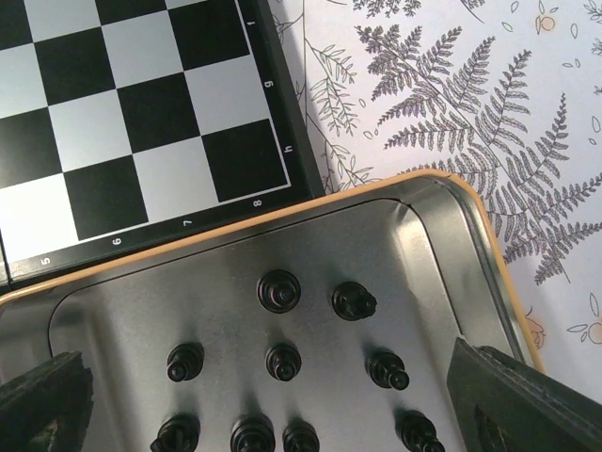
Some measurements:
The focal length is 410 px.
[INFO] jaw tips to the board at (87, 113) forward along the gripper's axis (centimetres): 11.2
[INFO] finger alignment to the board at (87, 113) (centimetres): left by 8.8 / up by 4.1
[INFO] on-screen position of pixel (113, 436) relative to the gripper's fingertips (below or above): below
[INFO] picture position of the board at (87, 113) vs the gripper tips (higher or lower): higher
